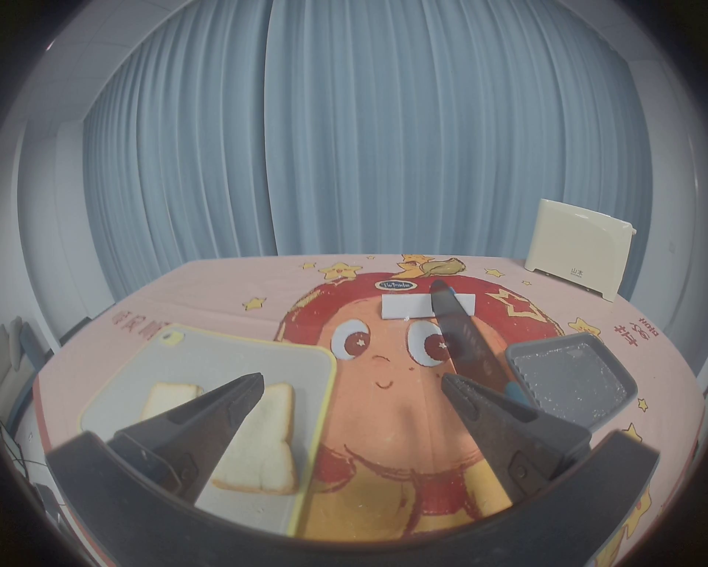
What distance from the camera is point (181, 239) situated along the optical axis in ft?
3.47

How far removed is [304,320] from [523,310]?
300mm

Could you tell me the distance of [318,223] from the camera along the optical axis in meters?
0.91

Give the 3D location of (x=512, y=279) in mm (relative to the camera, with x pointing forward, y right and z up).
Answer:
(301, 302, 8)

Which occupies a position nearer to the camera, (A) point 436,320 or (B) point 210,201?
(A) point 436,320

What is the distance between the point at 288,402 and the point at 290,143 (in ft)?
3.35

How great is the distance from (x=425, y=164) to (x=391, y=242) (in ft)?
1.31

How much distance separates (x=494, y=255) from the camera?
0.90 metres

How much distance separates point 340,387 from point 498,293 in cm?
27.7

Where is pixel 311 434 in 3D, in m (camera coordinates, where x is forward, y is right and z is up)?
(0.106, -0.028, -0.099)

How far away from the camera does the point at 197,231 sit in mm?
1019

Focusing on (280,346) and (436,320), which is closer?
(280,346)

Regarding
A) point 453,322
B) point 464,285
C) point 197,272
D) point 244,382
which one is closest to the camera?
point 244,382

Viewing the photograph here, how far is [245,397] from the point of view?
0.252ft

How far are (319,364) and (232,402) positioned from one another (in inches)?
3.90

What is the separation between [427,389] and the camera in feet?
0.45

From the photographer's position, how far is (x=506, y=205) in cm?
77.1

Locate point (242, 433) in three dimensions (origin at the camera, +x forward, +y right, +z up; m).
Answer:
(0.100, -0.077, -0.104)

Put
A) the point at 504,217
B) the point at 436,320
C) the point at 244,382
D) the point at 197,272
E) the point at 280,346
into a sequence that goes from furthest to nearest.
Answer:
the point at 504,217
the point at 197,272
the point at 436,320
the point at 280,346
the point at 244,382

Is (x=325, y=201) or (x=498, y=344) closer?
(x=498, y=344)

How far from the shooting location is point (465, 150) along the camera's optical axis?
69.2 centimetres

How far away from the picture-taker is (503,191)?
751 mm

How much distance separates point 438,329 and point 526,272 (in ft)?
1.03
